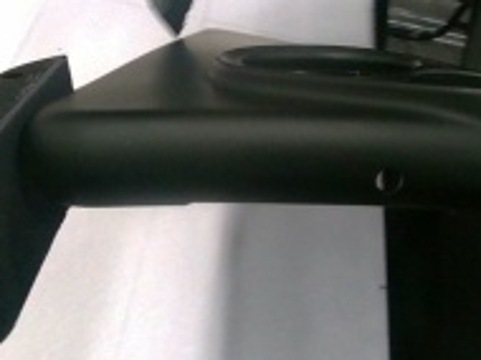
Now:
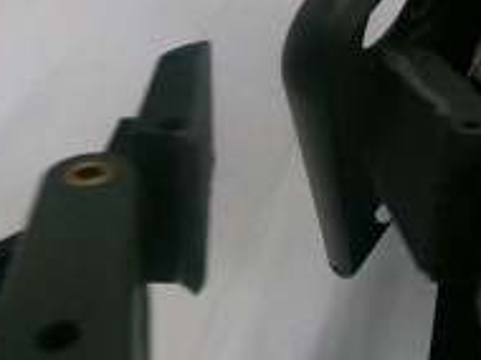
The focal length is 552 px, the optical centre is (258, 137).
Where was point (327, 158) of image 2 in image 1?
moved
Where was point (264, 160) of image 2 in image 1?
hidden
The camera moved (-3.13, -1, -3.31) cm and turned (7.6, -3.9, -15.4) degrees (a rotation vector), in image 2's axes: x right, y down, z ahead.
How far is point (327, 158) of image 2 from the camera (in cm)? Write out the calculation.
Match in image 1: it moved, so can't triangulate
Depth by eye ≈ 11.8 cm
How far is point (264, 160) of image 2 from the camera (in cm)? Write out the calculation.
Match in image 1: hidden, so can't triangulate
Depth by eye ≈ 33.6 cm
